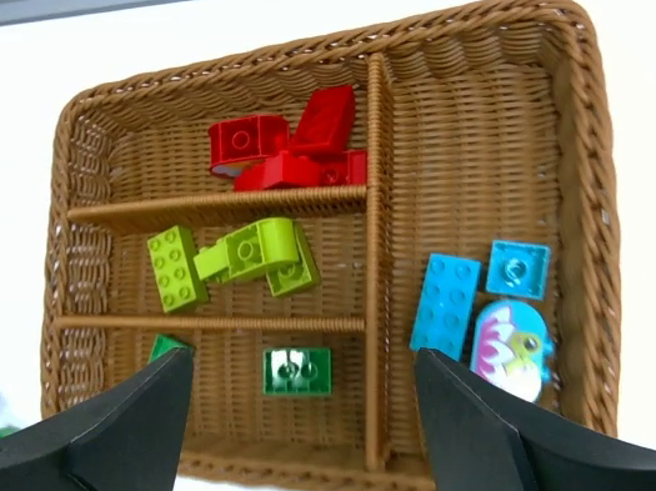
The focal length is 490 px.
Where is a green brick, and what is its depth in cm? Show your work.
Location: (295, 372)
Edge pixels: (264, 372), (331, 372)
Size in the image = 331 − 264 = 67 px
Real size ≈ 4.8 cm
Depth = focal length × real size / size in the image = 490 × 4.8 / 67 = 35.1 cm
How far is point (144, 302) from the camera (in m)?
0.42
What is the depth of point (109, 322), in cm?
36.5
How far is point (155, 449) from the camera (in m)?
0.11
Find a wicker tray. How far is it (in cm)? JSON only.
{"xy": [484, 125], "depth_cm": 33.5}
